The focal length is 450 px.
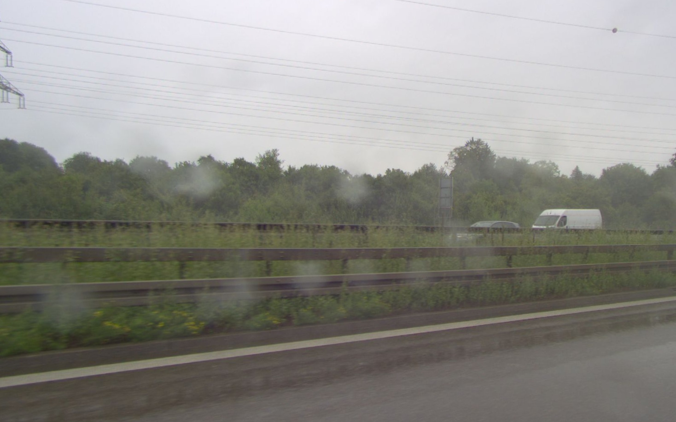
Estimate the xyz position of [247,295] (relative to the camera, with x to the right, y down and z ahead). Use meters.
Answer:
(-1.32, 1.19, 6.65)

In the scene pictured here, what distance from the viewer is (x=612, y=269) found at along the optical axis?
34.7 ft

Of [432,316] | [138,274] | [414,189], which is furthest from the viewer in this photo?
[414,189]

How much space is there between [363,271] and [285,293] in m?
1.38

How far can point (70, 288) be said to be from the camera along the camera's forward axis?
5592 millimetres

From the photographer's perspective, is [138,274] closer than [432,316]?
Yes

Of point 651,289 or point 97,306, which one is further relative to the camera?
point 651,289

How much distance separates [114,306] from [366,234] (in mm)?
5350

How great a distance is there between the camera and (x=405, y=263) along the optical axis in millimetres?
8117

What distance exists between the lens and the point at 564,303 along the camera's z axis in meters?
9.58

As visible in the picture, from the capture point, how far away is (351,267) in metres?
7.53

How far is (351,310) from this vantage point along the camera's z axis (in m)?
6.97

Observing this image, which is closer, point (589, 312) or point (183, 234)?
point (183, 234)

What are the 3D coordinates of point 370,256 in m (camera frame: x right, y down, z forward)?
(0.62, 0.85, 8.68)

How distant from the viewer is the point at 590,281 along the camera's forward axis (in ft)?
33.2

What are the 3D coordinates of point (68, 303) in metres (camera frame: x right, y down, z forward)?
(-3.18, 1.05, 5.54)

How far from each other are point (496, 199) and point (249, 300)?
5912cm

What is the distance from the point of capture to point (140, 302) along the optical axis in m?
5.99

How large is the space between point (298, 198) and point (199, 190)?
32.9 metres

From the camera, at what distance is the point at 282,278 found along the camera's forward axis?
267 inches

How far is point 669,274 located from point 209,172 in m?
55.7

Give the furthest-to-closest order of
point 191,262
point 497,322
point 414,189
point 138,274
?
1. point 414,189
2. point 497,322
3. point 191,262
4. point 138,274

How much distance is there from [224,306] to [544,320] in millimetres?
6641
